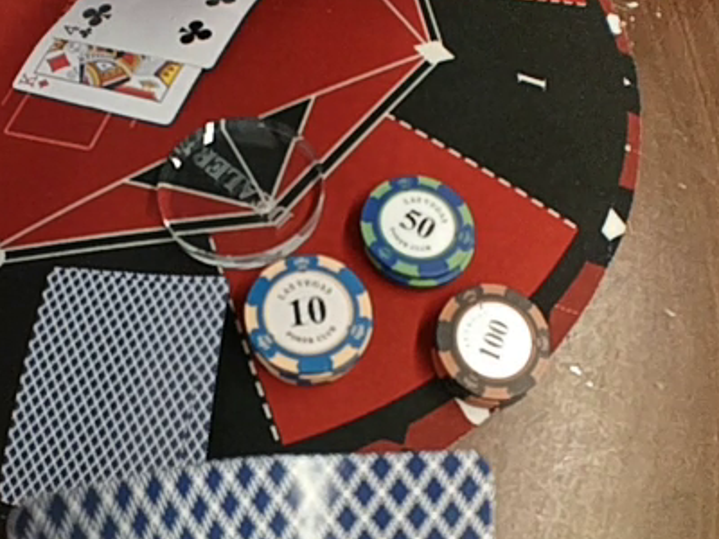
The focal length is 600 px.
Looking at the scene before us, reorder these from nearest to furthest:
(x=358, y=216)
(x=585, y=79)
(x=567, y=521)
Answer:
(x=567, y=521) < (x=358, y=216) < (x=585, y=79)

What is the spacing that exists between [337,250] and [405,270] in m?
0.03

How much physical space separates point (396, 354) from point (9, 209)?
159mm

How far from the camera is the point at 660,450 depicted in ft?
0.64

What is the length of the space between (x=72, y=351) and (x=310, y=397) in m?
0.08

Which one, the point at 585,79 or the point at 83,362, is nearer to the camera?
the point at 83,362

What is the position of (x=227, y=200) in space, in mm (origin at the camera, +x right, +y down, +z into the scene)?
(-47, -25, 214)

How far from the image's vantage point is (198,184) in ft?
0.71

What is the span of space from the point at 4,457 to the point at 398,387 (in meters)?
0.14

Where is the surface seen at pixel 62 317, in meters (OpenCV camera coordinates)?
(-0.103, 0.015, 0.191)

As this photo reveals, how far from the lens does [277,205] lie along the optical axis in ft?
0.70

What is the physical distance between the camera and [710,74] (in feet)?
0.92

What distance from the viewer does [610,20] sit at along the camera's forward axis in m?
0.28

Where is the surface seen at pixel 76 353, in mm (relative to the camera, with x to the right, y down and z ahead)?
(-95, 27, 187)

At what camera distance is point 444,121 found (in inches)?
9.53

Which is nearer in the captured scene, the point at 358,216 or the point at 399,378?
the point at 399,378

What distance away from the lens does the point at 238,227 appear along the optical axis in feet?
0.69

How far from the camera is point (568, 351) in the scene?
208 millimetres

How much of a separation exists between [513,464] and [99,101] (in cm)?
21.5

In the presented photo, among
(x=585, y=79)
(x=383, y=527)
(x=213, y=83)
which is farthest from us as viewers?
(x=585, y=79)

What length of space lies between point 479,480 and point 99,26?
264 mm

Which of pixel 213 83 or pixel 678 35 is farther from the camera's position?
pixel 678 35

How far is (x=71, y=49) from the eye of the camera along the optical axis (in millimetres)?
243
